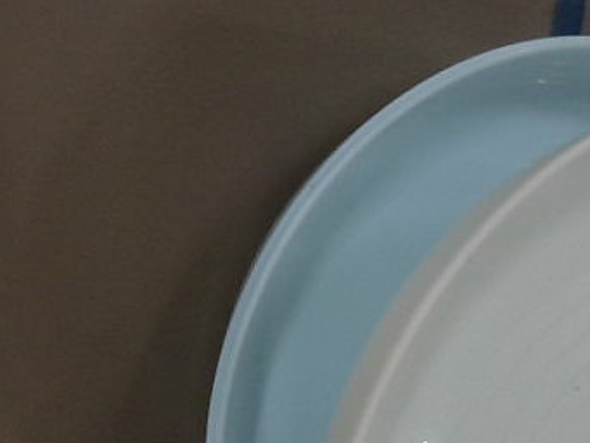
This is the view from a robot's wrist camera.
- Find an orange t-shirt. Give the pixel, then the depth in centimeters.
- I can't spot any orange t-shirt.
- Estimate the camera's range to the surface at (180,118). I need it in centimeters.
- In this image, the depth of the surface at (180,118) is roughly 19.9 cm.
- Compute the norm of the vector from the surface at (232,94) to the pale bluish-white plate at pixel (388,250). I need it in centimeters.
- The estimated distance from the pale bluish-white plate at pixel (388,250) to the surface at (232,94) is 5.8 cm.
